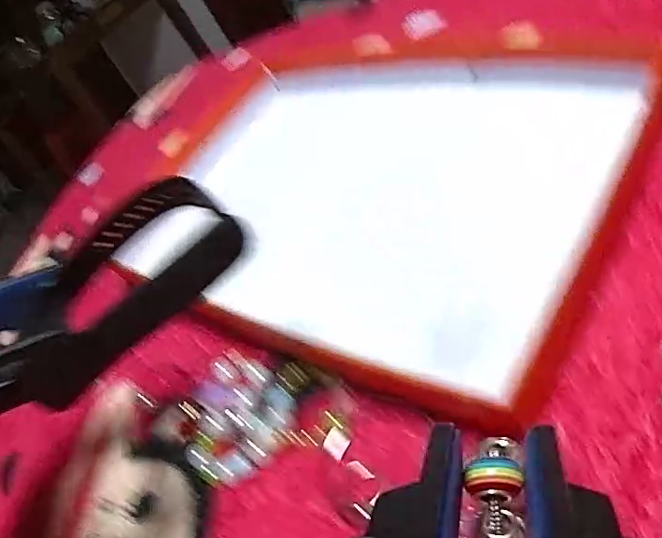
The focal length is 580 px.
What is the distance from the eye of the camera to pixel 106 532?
9.34 inches

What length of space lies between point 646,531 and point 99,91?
3350mm

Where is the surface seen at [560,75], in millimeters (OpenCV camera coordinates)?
(112, -101, 264)

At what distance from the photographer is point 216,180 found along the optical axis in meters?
0.39

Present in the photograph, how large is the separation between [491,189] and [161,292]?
0.15m

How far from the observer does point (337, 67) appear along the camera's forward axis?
14.60 inches

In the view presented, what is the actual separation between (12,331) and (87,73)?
3.18 m

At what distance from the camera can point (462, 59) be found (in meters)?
0.30

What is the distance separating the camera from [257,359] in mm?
253

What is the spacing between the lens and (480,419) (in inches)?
6.22

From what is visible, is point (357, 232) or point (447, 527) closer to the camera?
point (447, 527)

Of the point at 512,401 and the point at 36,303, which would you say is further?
the point at 36,303

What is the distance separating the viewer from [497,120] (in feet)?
0.91

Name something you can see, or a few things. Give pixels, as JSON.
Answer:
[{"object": "beaded charm bracelet", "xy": [493, 480]}]

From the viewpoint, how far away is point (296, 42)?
53.1 centimetres

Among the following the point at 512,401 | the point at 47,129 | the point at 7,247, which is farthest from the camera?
the point at 7,247

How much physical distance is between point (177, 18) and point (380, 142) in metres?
2.69

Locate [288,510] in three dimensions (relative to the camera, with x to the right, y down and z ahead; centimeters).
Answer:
(-1.9, 8.6, 19.5)
